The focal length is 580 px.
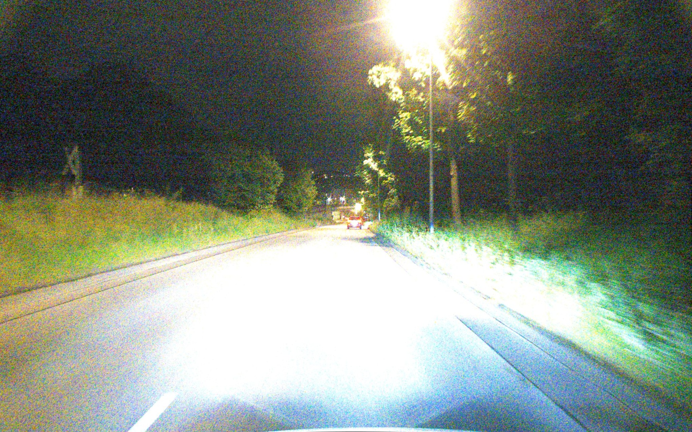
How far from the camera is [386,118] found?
3411 cm

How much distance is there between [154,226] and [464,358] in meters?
17.7

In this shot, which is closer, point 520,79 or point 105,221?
point 520,79

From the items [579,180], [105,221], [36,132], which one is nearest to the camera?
[105,221]

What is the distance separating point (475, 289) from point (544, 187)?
20894 mm

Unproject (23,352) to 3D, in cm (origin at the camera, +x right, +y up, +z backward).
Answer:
(-363, -148, -644)

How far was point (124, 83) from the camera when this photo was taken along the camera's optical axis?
53.8m

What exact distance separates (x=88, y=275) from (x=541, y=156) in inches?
903

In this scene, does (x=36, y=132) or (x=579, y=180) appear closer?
(x=579, y=180)

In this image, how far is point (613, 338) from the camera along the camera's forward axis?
5232mm

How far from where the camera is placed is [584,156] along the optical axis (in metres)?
23.5

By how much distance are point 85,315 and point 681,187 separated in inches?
665

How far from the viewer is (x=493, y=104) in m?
15.4

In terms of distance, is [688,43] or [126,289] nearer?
[688,43]

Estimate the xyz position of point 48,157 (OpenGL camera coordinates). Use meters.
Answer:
(-20.83, 3.58, -39.96)

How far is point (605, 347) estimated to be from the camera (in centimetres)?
564

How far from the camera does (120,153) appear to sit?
188 ft

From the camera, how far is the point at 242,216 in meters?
43.1

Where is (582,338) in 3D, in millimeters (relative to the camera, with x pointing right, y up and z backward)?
(2436, -1272, -6152)

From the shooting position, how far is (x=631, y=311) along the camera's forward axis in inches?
263

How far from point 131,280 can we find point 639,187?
1834 centimetres

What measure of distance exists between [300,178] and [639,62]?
226 feet

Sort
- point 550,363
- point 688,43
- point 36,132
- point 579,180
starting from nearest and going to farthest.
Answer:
point 550,363 < point 688,43 < point 579,180 < point 36,132
